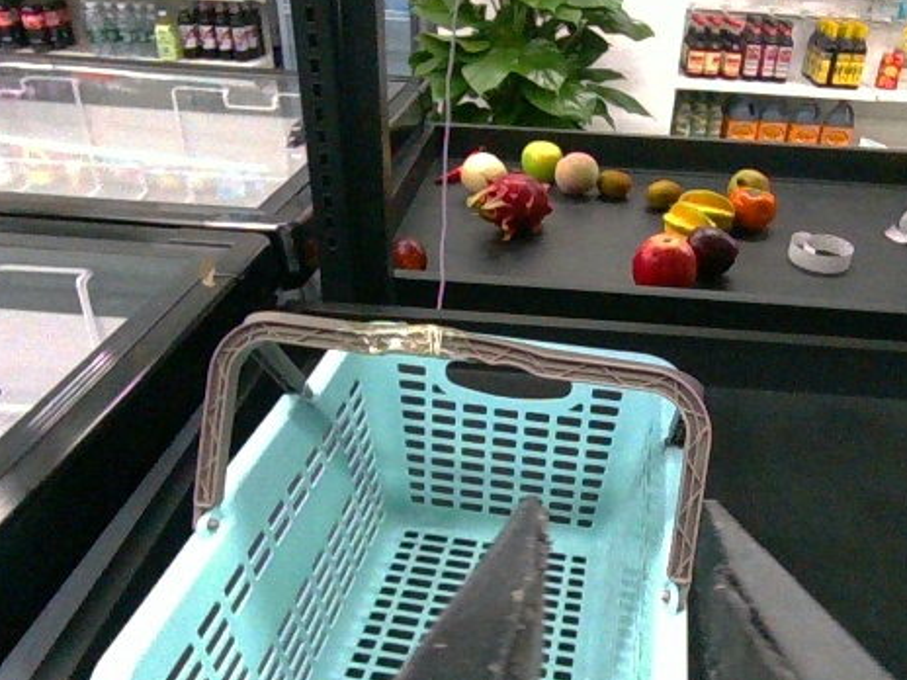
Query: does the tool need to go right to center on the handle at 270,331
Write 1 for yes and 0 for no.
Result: 0
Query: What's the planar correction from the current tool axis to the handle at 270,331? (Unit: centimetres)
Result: The gripper should go 16.3 centimetres to the left and 13.2 centimetres down.
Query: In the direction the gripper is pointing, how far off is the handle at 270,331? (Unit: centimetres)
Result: 31.5 centimetres in the pointing direction.
